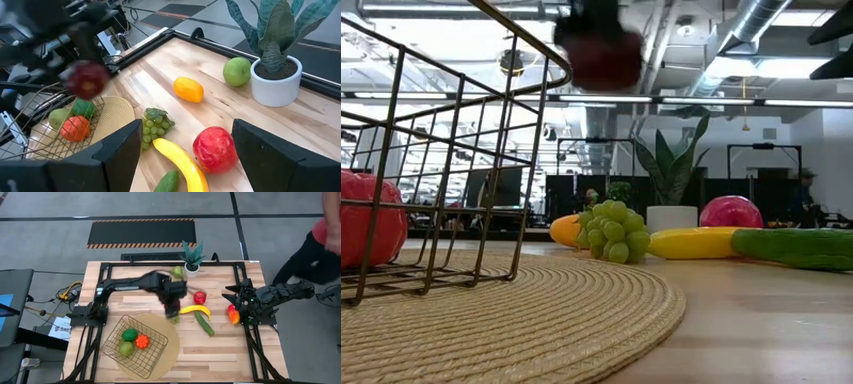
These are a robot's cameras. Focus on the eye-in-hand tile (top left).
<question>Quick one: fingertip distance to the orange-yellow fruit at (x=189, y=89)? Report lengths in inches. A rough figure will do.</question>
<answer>About 14in</answer>
